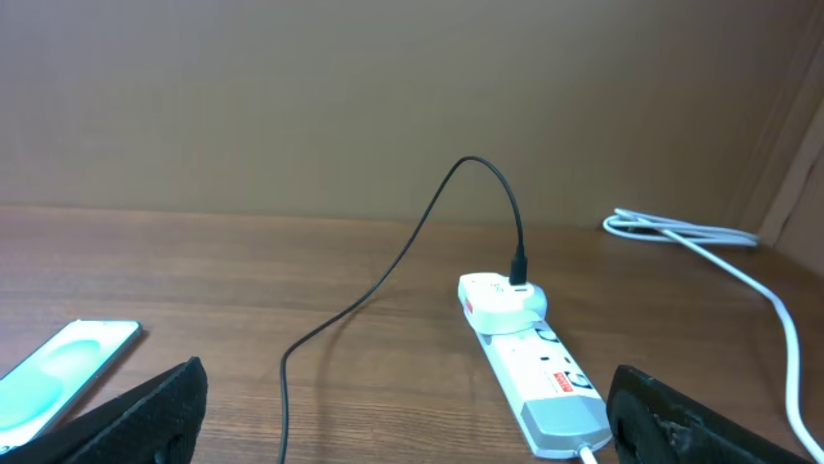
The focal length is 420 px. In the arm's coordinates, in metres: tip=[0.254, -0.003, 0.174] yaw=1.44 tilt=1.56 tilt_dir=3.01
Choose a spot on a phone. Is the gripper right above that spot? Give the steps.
Phone: pixel (44, 386)
Going straight down, the gripper lands: below the image
Gap right in the image ~ -0.269 m
Gap up in the image ~ 0.163 m
Image right, in the arm's axes = (cos(yaw), sin(yaw)) = (cos(1.44), sin(1.44)) = (0.130, 0.991)
Image up, in the arm's axes = (-sin(yaw), cos(yaw)) = (-0.991, 0.130)
Move = gap right * image right + gap up * image up = -0.269 * (0.130, 0.991) + 0.163 * (-0.991, 0.130) = (-0.197, -0.245) m
Goal = tip + move = (0.254, -0.003) + (-0.197, -0.245) = (0.057, -0.248) m
Distance to move = sqrt((-0.197)**2 + (-0.245)**2) = 0.314 m
Lined up (within 0.02 m)? 0.314 >= 0.02, so no
